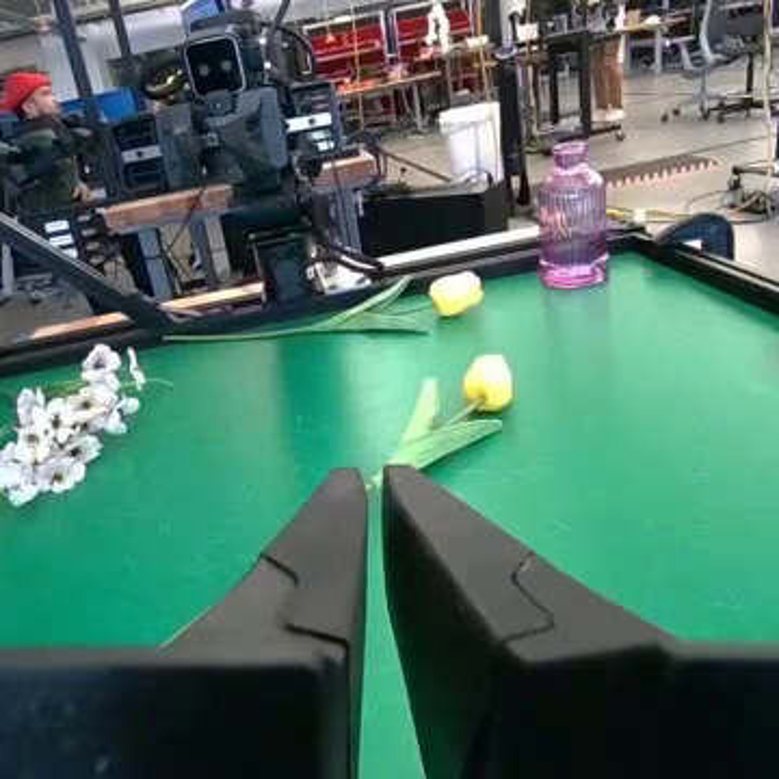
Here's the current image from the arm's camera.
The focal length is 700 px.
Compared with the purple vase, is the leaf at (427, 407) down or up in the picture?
Down.
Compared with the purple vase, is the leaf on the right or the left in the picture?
Left.
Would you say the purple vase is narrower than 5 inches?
Yes.
